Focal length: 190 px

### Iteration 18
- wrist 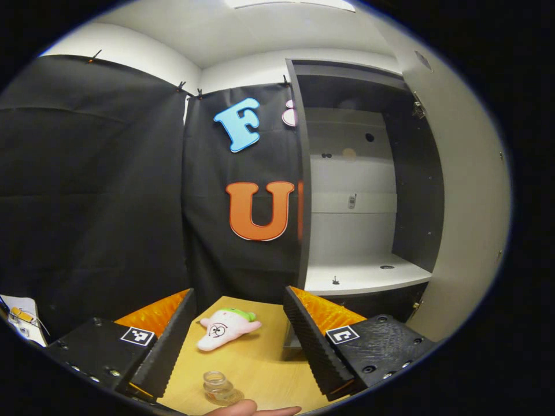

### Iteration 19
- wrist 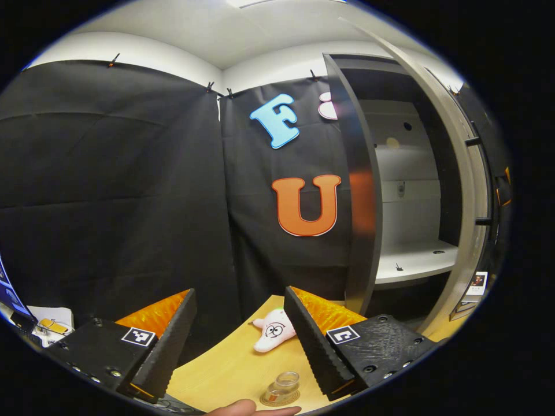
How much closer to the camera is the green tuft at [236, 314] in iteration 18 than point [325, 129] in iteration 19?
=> 28.0 cm
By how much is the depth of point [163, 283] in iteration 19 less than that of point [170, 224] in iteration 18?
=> 14.4 cm
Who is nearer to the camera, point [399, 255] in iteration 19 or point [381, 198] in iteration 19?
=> point [381, 198] in iteration 19
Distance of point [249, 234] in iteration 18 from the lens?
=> approx. 77.3 cm
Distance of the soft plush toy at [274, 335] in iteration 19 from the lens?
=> approx. 41.1 cm
